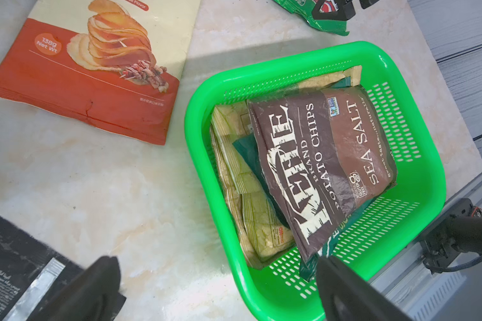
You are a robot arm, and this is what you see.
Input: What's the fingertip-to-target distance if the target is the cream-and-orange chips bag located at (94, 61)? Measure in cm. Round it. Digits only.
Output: 27
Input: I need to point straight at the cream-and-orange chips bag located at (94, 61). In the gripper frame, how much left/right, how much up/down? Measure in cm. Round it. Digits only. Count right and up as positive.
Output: [-15, 5]
